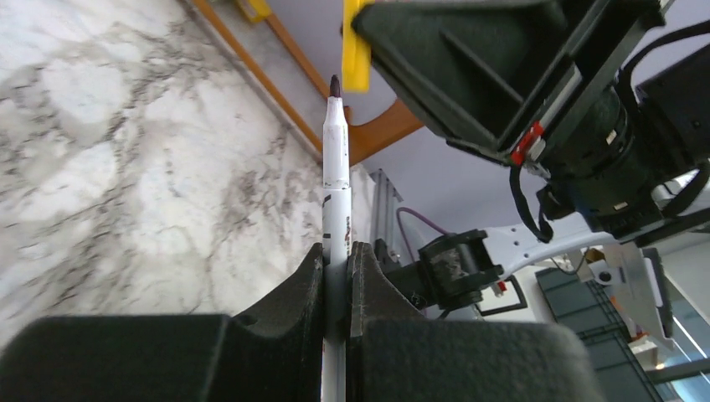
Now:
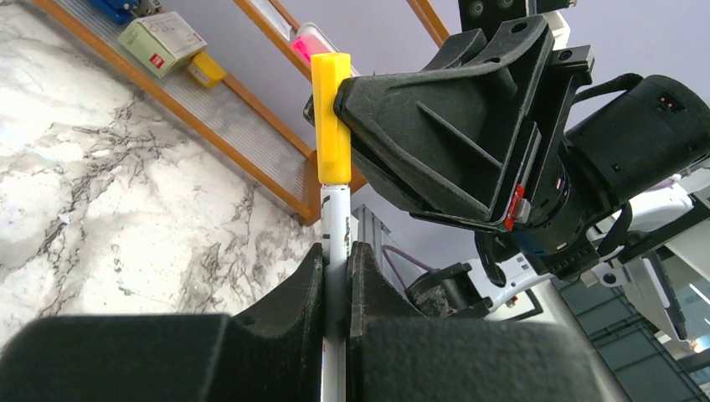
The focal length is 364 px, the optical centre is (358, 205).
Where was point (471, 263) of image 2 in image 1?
[488, 231]
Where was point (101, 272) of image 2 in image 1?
[156, 170]
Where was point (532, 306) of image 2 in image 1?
[517, 301]
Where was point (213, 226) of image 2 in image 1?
[250, 154]
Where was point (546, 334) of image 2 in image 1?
on the gripper
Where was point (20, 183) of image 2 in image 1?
[89, 71]
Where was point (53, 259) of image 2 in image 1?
[115, 147]
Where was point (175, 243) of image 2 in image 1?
[218, 161]
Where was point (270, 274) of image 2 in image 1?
[296, 210]
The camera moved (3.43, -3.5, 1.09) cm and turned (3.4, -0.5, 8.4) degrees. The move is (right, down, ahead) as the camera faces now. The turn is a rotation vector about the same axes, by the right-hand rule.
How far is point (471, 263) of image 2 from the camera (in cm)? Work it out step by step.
Match in image 1: (488, 231)
Lens distortion: small
Without the rotation = (488, 231) rotated by (-3.4, 0.5, -8.4) degrees = (496, 233)
Disparity in y = 233 − 263 = -30 px
Pixels from centre = 233 − 205 = 28 px
Depth = (focal length × move down − pixels from centre × move ahead) ÷ disparity = (364 × (-3.5) − 28 × 1.09) ÷ (-30) = (-1274 − 30.52) ÷ (-30) = -1304.52 ÷ (-30) = 43.5 cm
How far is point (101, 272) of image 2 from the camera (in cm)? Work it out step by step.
Match in image 1: (156, 170)
Lens distortion: small
Without the rotation = (156, 170) rotated by (-3.4, 0.5, -8.4) degrees = (159, 221)
Disparity in x = 159 − 101 = 58 px
Pixels from centre = 159 − 358 = -199 px
Depth = (focal length × move right − pixels from centre × move ahead) ÷ disparity = (364 × 3.43 − (-199) × 1.09) ÷ 58 = (1248.52 − (-216.91)) ÷ 58 = 1465.43 ÷ 58 = 25.3 cm
